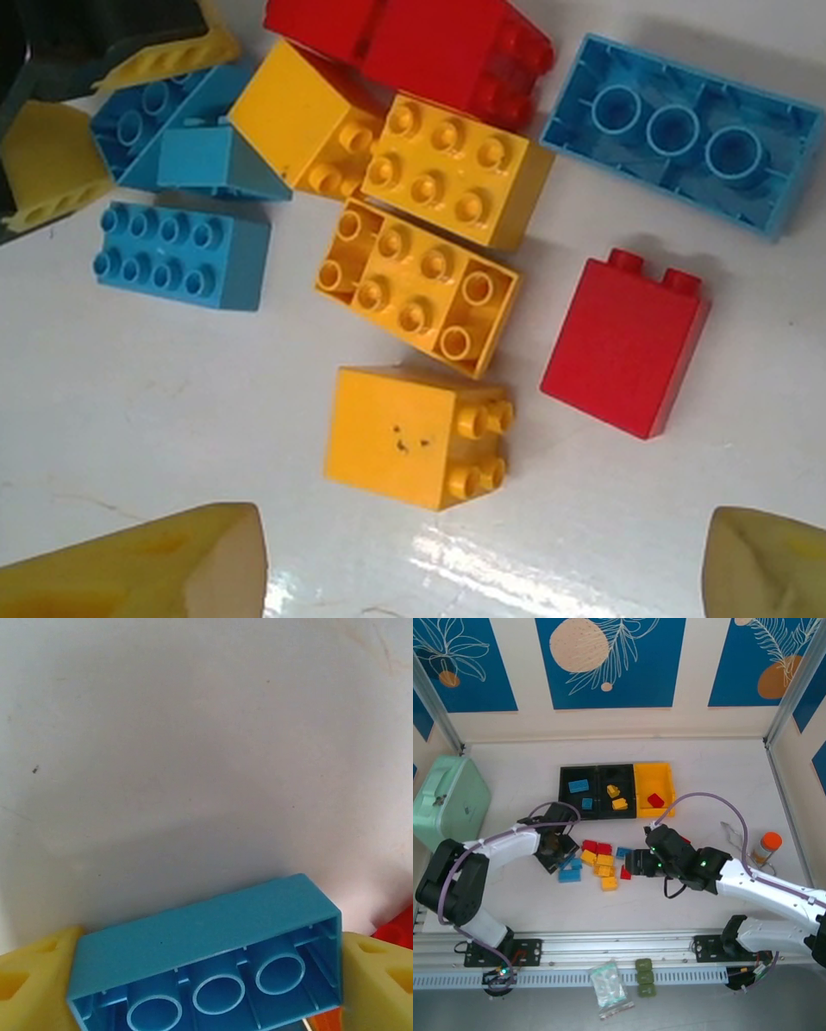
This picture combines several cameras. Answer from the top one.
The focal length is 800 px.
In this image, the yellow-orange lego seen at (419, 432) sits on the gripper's left.
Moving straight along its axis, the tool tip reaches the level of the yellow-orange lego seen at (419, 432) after 4 inches.
